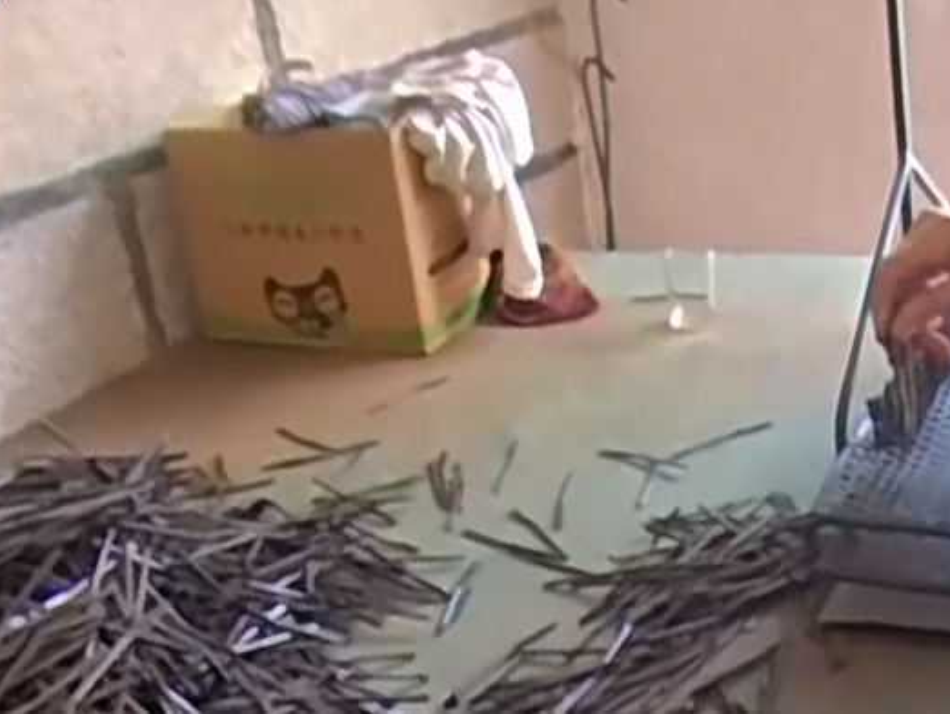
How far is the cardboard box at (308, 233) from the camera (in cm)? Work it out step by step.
Endpoints: (186, 258), (486, 260)
Actual size: about 32.1 cm
Size in the image = sqrt((486 - 186)^2 + (260 - 258)^2) = 300 px
Focal length: about 1360 px
Distance = focal length * actual size / size in the image = 1360 * 32.1 / 300 = 145.5 cm
